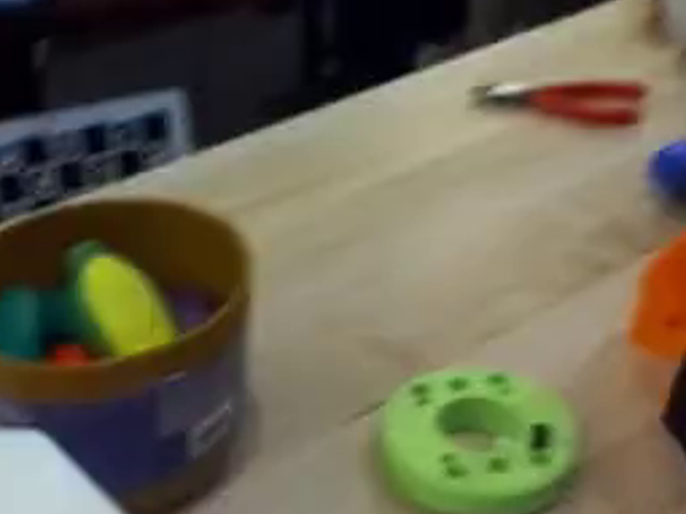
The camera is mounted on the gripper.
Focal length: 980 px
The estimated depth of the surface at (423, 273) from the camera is 24.0 inches.
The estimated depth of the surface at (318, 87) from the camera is 120.8 inches.
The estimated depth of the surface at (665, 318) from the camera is 20.7 inches.
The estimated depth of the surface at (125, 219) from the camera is 19.3 inches.
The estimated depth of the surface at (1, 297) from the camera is 17.7 inches.
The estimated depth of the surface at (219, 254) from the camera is 18.5 inches.
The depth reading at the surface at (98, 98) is 132.2 inches.
